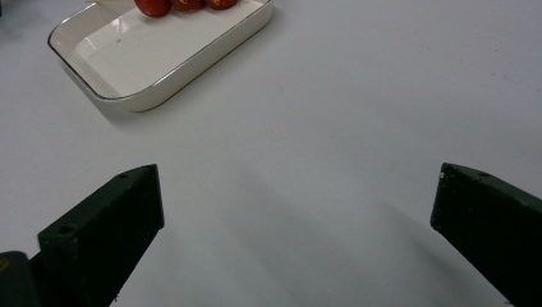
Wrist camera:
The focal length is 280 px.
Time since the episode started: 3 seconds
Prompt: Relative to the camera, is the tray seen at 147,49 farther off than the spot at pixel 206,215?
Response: Yes

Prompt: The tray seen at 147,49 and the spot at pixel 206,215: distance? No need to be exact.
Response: About 154 mm

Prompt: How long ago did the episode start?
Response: The episode started 3 seconds ago.

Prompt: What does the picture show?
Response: A white tray with a dark rim holding some round red items sits on a pale surface, with two black gripper fingers at the sides.

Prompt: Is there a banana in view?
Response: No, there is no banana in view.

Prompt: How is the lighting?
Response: Somewhat dim, with soft shadows.

